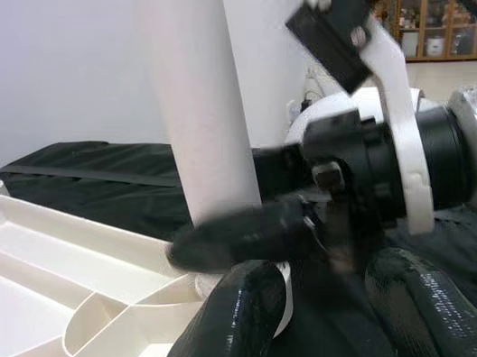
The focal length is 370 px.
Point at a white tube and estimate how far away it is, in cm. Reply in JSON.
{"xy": [185, 32], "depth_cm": 13.4}
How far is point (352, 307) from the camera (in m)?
0.225
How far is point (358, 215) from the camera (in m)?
0.148
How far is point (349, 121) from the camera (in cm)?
15.1
